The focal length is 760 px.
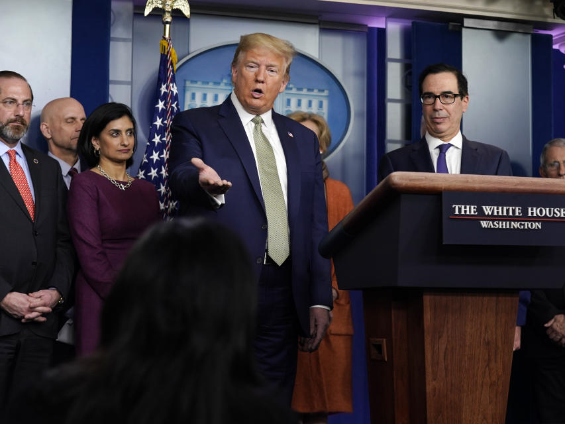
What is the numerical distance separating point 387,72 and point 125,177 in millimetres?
2423

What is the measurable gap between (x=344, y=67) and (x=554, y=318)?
2260 millimetres

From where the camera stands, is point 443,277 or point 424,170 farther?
point 424,170

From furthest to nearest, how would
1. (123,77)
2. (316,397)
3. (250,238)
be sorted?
(123,77), (316,397), (250,238)

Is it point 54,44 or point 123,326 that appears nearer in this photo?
point 123,326

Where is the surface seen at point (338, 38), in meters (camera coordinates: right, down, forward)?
(0.39, -1.22, 5.32)

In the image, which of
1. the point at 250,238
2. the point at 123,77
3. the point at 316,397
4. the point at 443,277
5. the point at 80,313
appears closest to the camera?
the point at 443,277

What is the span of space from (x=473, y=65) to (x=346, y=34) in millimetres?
912

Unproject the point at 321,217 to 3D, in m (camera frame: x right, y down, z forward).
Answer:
(0.14, 0.02, 2.75)

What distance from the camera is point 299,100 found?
5163mm

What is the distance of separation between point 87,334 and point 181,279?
2297 millimetres

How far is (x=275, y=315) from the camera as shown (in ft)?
8.36

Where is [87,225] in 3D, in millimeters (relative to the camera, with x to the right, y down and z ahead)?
(-809, 56, 3124)

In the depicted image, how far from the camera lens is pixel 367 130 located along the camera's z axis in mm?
5299

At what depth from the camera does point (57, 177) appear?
133 inches

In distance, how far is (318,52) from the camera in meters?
5.24

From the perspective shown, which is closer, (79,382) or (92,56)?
(79,382)

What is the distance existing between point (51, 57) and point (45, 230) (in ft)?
5.73

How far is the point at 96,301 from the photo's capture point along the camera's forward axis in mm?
3119

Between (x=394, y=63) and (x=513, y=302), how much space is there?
368cm

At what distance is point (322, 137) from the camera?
440cm

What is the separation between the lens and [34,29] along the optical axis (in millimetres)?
4566

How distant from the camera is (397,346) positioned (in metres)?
1.81
